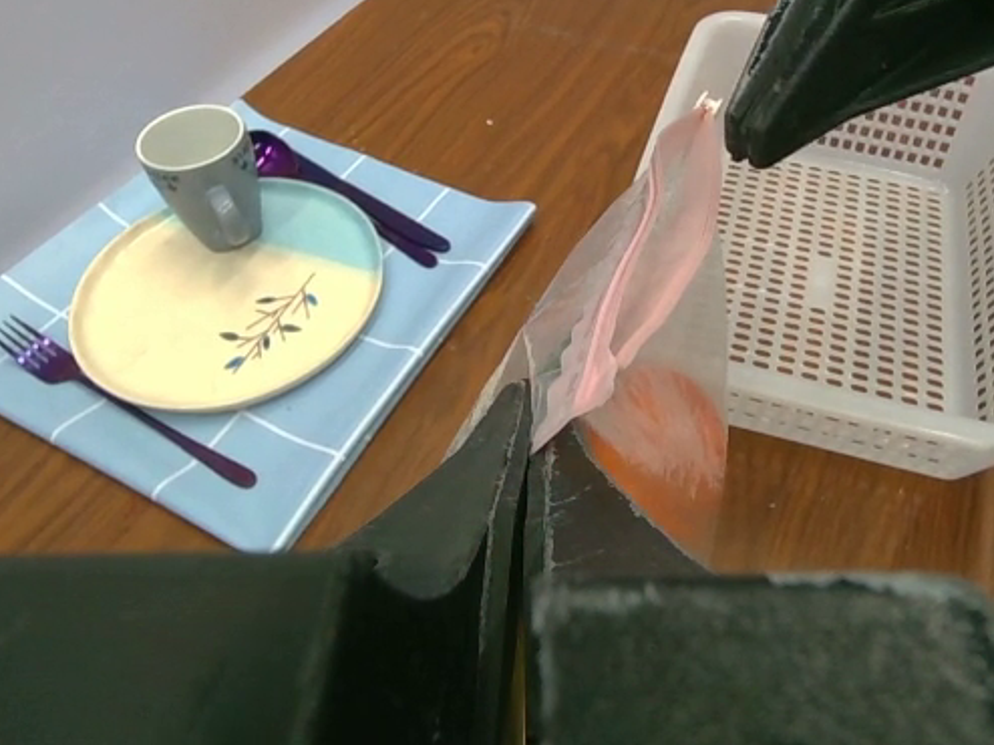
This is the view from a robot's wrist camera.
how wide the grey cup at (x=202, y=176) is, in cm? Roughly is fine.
Approx. 6 centimetres.

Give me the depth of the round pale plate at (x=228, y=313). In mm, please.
Approx. 530 millimetres.

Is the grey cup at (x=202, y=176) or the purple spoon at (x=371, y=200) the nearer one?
The grey cup.

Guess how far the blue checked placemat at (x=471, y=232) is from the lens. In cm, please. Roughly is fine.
Approx. 59 centimetres.

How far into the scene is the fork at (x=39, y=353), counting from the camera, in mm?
Approx. 508 millimetres.

